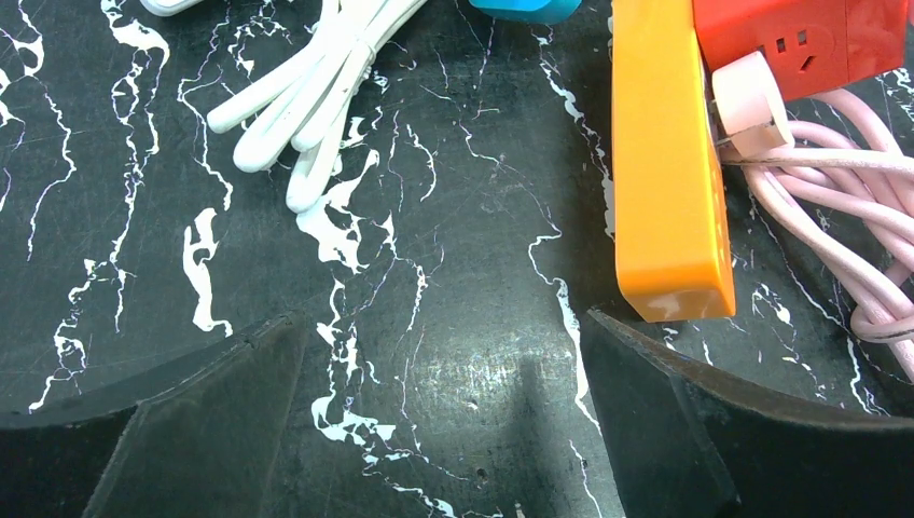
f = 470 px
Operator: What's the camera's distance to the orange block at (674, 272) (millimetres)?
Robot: 149 millimeters
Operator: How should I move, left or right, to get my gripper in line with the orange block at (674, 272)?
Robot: right
